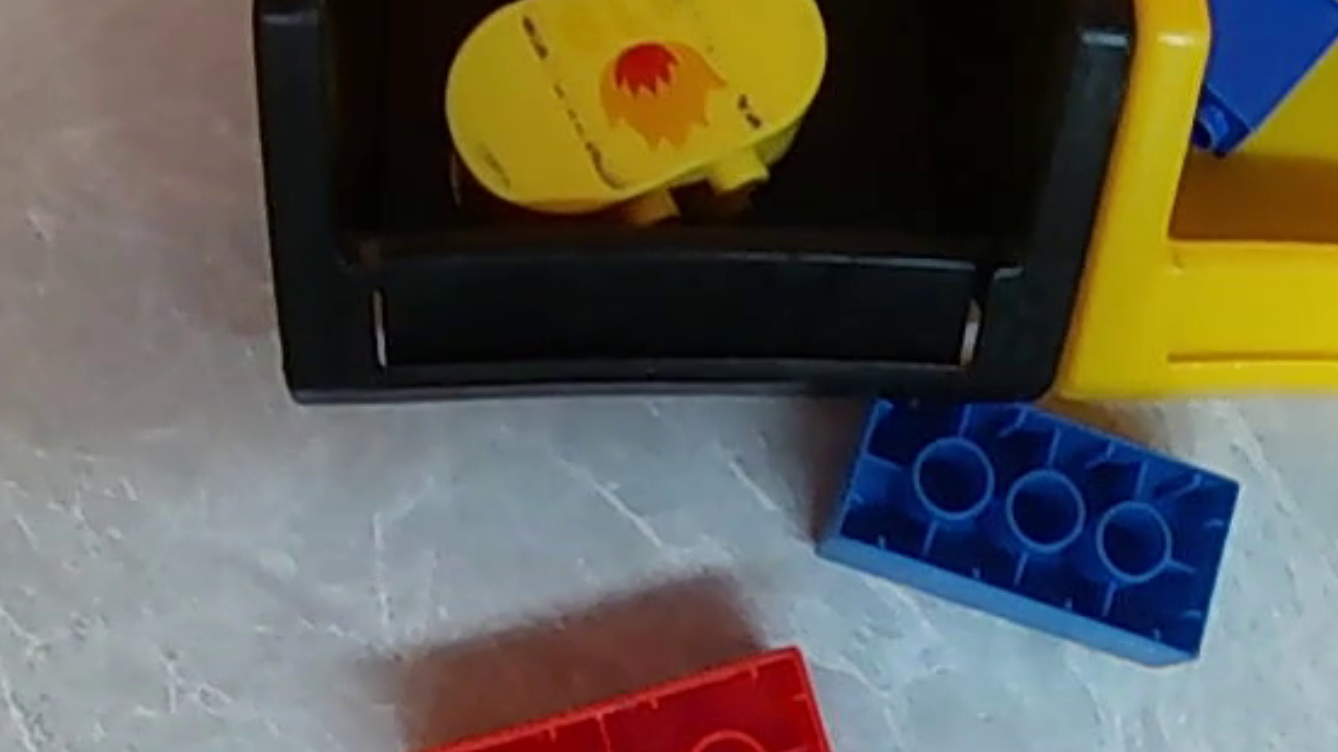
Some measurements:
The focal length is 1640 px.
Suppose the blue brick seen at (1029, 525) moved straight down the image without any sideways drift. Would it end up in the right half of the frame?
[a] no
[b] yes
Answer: [b]
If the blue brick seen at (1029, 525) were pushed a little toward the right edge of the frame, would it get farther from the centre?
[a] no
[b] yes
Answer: [b]
